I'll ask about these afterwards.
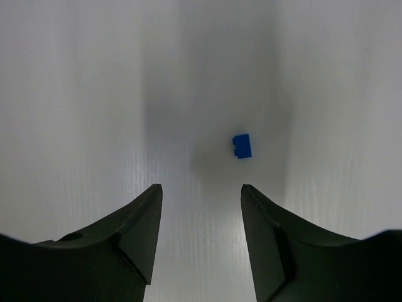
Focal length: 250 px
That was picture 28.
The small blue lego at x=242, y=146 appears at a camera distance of 16.9 centimetres.
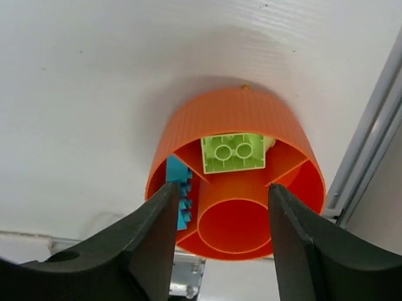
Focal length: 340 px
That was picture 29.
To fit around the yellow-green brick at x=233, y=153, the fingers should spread 2.9 centimetres.
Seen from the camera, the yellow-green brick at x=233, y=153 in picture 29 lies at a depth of 25.9 centimetres.
